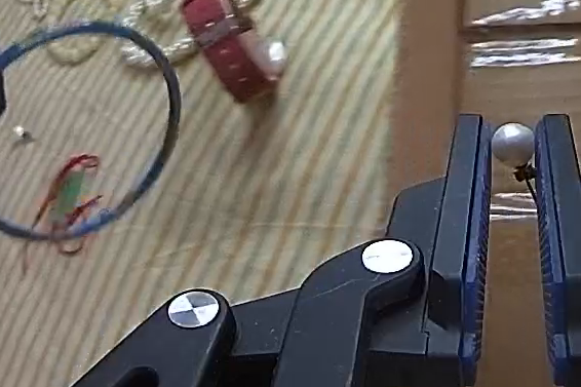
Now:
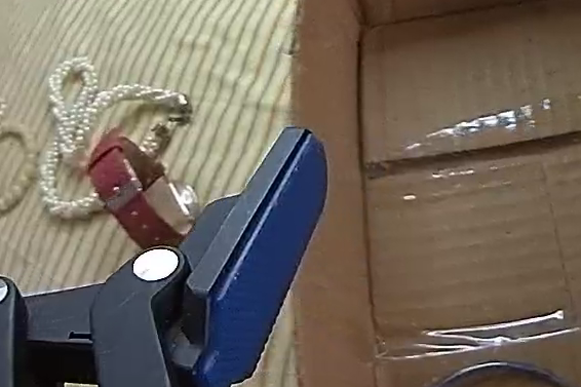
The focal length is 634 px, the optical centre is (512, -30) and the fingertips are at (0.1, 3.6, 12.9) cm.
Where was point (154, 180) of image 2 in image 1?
[244, 29]
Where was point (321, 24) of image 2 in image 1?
out of view
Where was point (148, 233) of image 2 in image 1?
[236, 74]
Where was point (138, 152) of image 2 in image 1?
out of view
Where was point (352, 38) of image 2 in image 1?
out of view
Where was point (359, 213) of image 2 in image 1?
[455, 73]
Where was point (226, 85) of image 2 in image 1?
out of view
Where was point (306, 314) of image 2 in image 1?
[398, 164]
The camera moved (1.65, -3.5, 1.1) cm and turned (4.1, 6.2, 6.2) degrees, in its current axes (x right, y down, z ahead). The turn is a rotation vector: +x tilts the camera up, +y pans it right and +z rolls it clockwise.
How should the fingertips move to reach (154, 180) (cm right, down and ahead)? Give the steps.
In image 1: (244, 29)
Lens distortion: too large to triangulate
Estimated depth ≈ 24.5 cm
Right of the camera ≈ -16.4 cm
Down from the camera ≈ 9.6 cm
Offset = (right, down, depth) − fingertips = (-16.4, 9.6, 24.5) − (0.1, 3.6, 12.9) = (-16.5, 6.0, 11.6) cm
Between the fingers? no
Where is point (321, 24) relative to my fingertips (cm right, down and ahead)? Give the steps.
In image 1: out of view, so can't triangulate
Estimated depth ≈ 25.8 cm
Right of the camera ≈ -8.0 cm
Down from the camera ≈ 2.2 cm
Offset = (right, down, depth) − fingertips = (-8.0, 2.2, 25.8) − (0.1, 3.6, 12.9) = (-8.1, -1.4, 12.9) cm
Between the fingers? no
